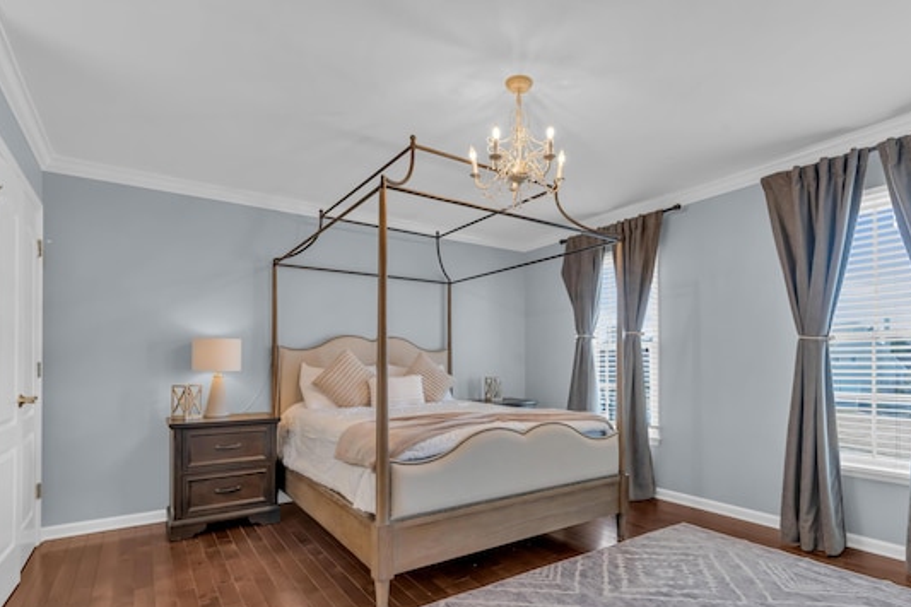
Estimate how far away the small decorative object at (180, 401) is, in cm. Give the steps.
Endpoints: (179, 384), (179, 418)
Physical size ≈ 26.0 cm
Size in the image = 418 − 384 = 34 px
Focal length ≈ 510 px
Distance from the camera = focal length × physical size / size in the image = 510 × 26.0 / 34 = 390.0 cm
